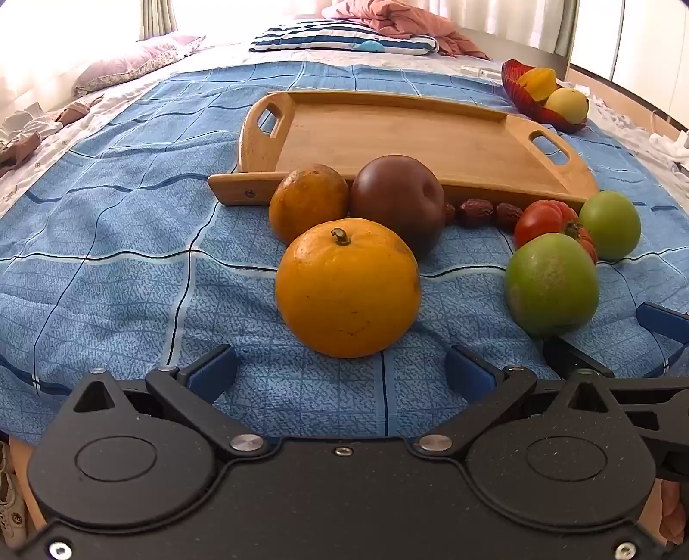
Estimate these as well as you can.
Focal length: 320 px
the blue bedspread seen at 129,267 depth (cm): 17.3
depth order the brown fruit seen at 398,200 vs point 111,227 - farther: point 111,227
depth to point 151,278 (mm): 168
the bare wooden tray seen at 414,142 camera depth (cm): 31.6
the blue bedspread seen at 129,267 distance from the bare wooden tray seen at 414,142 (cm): 28.8
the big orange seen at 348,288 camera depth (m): 0.123
